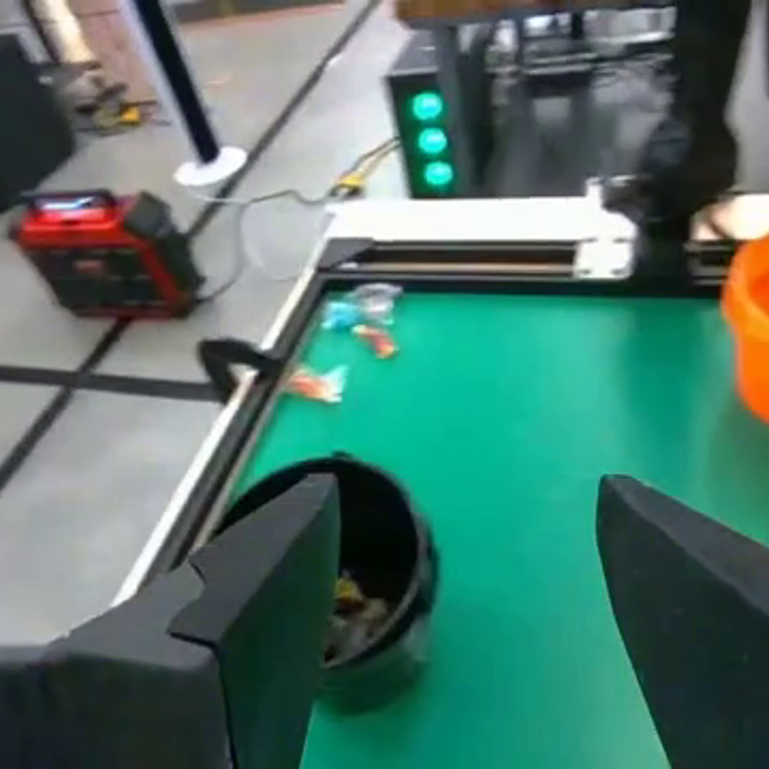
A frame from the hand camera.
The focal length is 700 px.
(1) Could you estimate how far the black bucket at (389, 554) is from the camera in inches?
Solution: 19.2 inches
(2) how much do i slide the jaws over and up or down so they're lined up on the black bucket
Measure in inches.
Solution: left 1.1 inches and down 8.6 inches
